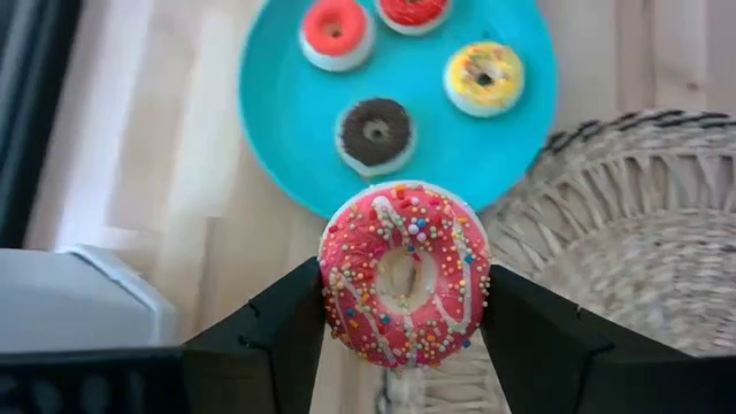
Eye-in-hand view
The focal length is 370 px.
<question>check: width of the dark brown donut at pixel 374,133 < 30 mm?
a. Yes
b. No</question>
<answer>b. No</answer>
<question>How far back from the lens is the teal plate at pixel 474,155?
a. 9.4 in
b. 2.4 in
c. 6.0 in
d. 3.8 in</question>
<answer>a. 9.4 in</answer>
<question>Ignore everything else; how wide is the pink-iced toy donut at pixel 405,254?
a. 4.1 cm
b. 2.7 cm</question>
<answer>a. 4.1 cm</answer>
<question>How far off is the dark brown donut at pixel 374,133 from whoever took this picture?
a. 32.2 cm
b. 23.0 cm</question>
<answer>b. 23.0 cm</answer>
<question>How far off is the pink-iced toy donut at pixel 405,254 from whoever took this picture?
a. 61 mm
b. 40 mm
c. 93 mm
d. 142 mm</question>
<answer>c. 93 mm</answer>
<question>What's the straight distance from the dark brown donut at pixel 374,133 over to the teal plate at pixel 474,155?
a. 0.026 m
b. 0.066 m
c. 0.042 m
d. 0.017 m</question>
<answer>b. 0.066 m</answer>
